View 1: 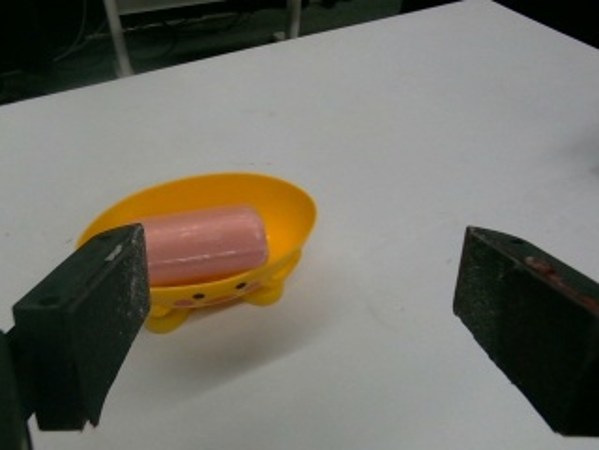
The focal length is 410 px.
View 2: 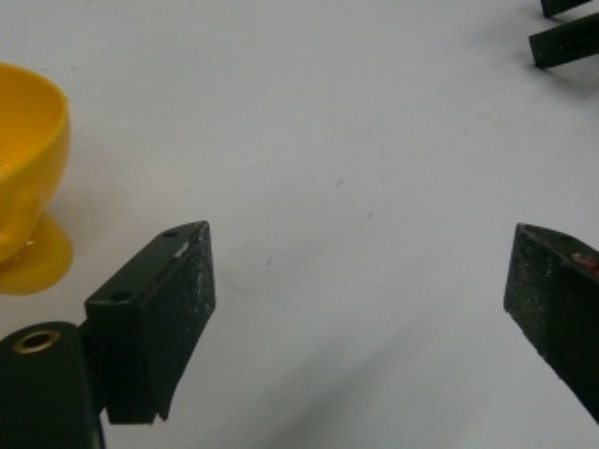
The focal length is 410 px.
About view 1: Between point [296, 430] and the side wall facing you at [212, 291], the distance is 8.2 centimeters.
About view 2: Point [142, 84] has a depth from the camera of 21.7 centimeters.
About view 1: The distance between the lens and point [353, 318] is 24.9 centimeters.
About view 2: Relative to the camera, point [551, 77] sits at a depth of 26.4 centimeters.
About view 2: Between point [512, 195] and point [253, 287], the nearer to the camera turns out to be point [253, 287].
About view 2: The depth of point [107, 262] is 15.8 centimeters.
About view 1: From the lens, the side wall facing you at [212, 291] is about 19.3 centimeters away.
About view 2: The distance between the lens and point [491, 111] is 23.6 centimeters.
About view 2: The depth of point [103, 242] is 16.3 centimeters.
